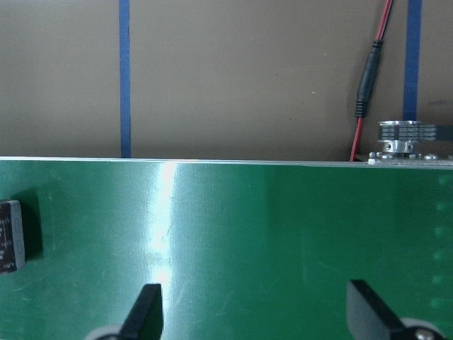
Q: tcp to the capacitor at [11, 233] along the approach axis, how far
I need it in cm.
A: roughly 8.8 centimetres
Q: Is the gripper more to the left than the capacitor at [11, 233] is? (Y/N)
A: N
